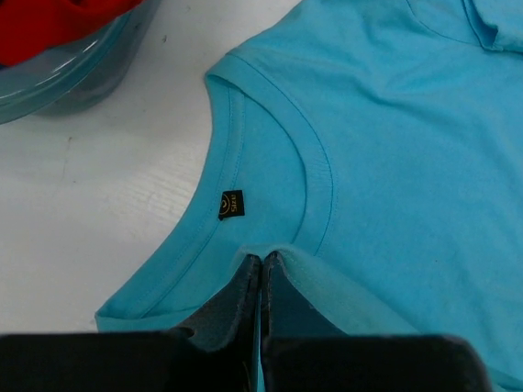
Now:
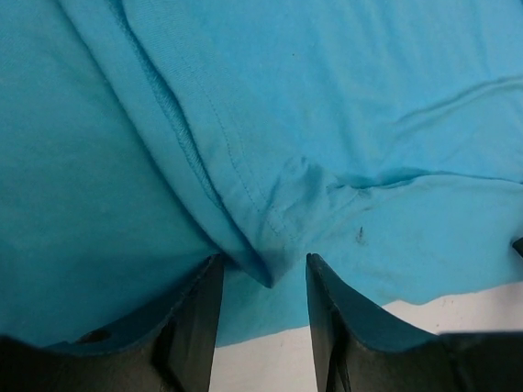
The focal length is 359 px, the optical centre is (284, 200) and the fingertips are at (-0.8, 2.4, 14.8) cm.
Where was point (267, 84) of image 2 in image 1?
[412, 280]
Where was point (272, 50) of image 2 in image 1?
[418, 257]
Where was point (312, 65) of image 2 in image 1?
[453, 268]
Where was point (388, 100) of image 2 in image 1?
out of view
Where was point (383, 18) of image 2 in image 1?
out of view
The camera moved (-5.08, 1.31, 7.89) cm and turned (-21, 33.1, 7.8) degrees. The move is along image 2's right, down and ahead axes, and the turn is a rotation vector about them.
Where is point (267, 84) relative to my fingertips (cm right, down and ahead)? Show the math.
Match in image 1: (412, 280)
Lens distortion: small
With the camera's turn undone = (412, 280) rotated by (21, -33.1, -7.8) degrees = (196, 140)
Disparity in x = 196 - 267 = -71 px
Pixels from centre = 196 - 284 = -88 px
Depth = (focal length * move right - pixels from centre * move ahead) / disparity = (359 * (-5.08) - (-88) * 7.89) / (-71) = (-1823.72 - (-694.32)) / (-71) = -1129.4 / (-71) = 15.9 cm
Right of the camera = (x - centre x) * depth / focal length = (267 - 284) * 15.9 / 359 = -0.8 cm
Down from the camera = (y - centre y) * depth / focal length = (84 - 200) * 15.9 / 359 = -5.1 cm
Offset = (right, down, depth) - fingertips = (-0.8, -5.1, 15.9) - (-0.8, 2.4, 14.8) = (0.0, -7.5, 1.1) cm
Would closing now pinch that exact spot? no
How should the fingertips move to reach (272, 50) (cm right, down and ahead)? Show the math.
Match in image 1: (418, 257)
Lens distortion: small
With the camera's turn undone = (418, 257) rotated by (21, -33.1, -7.8) degrees = (199, 117)
Disparity in x = 199 - 272 = -73 px
Pixels from centre = 199 - 284 = -85 px
Depth = (focal length * move right - pixels from centre * move ahead) / disparity = (359 * (-5.08) - (-85) * 7.89) / (-73) = (-1823.72 - (-670.65)) / (-73) = -1153.07 / (-73) = 15.8 cm
Right of the camera = (x - centre x) * depth / focal length = (272 - 284) * 15.8 / 359 = -0.5 cm
Down from the camera = (y - centre y) * depth / focal length = (50 - 200) * 15.8 / 359 = -6.6 cm
Offset = (right, down, depth) - fingertips = (-0.5, -6.6, 15.8) - (-0.8, 2.4, 14.8) = (0.3, -9.0, 1.0) cm
Would closing now pinch that exact spot? no
